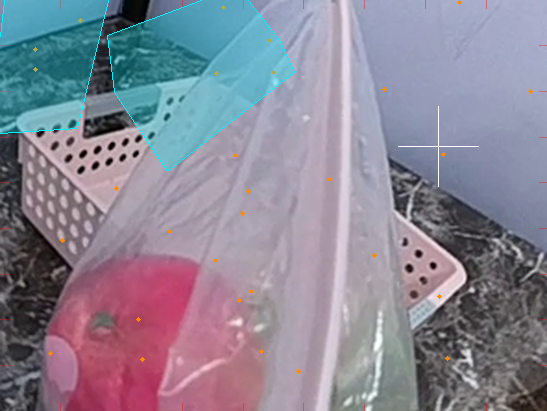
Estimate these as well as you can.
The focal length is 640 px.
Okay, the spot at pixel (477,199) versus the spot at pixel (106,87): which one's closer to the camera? The spot at pixel (106,87)
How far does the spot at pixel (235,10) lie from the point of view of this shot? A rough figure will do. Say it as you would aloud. Eighty-six centimetres
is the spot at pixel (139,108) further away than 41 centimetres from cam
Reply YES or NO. YES
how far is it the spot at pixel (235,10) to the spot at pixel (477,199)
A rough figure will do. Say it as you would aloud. Forty-one centimetres
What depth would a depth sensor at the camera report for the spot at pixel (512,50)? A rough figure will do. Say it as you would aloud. Seventy-one centimetres
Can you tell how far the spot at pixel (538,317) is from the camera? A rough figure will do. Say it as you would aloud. Sixty centimetres
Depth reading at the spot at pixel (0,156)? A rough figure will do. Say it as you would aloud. Fifty-two centimetres
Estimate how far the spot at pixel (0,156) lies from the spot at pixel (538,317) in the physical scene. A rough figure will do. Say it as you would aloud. Fifty-four centimetres
